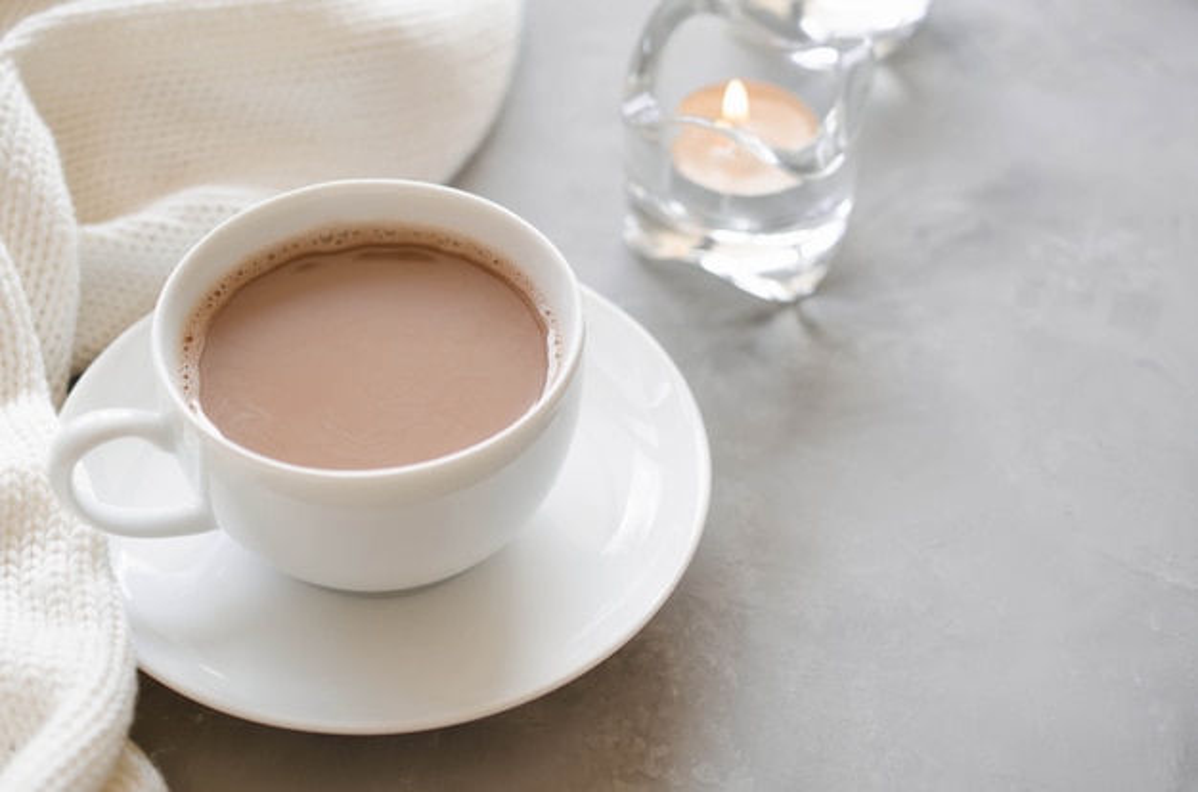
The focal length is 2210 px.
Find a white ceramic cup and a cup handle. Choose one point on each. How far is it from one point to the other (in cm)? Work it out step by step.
White ceramic cup: pixel (345, 502), depth ≈ 45.2 cm
Cup handle: pixel (117, 513), depth ≈ 47.5 cm
Difference across the image ≈ 5.2 cm
Depth difference = 47.5 − 45.2 = 2.3 cm
Distance = √(difference across the image² + depth difference²) = √(5.2² + 2.3²) = 5.7 cm
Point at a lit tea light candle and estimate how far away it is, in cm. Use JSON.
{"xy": [745, 117], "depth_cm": 61.1}
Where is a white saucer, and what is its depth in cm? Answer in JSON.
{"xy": [454, 618], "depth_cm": 48.9}
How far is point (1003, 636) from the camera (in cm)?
51.9
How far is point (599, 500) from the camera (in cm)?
51.9
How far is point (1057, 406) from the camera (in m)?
0.578
